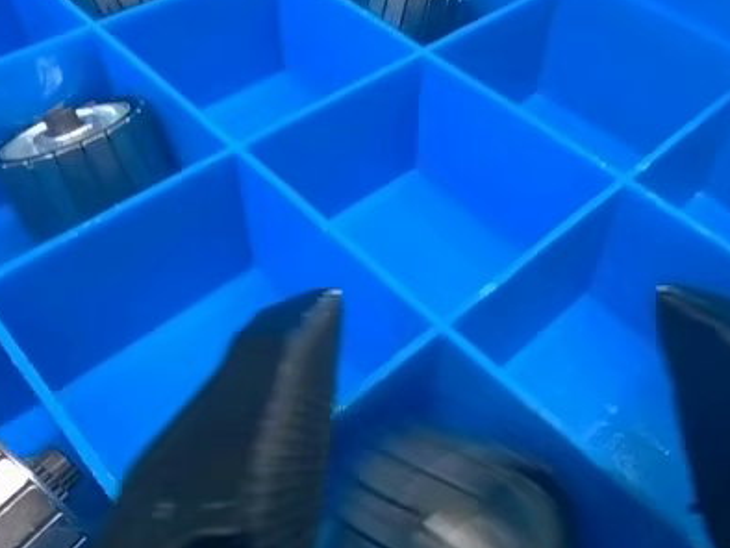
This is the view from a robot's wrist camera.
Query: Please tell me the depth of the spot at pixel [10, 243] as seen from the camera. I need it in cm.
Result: 18.5
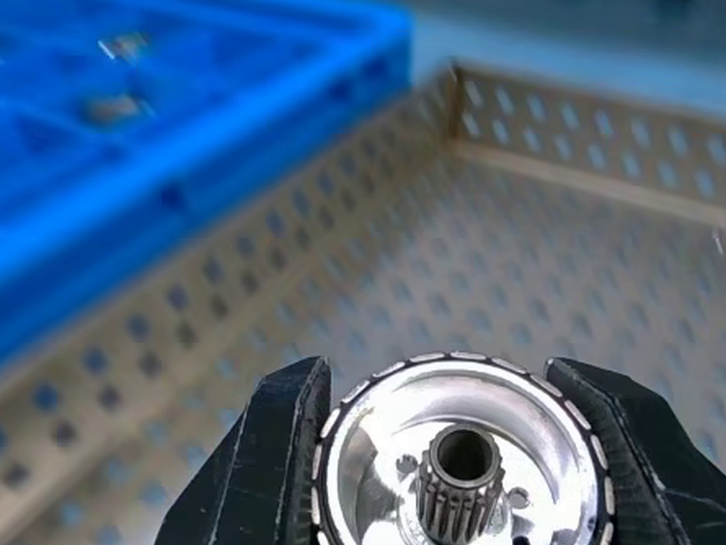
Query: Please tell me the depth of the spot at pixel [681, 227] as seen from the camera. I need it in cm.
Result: 26.5
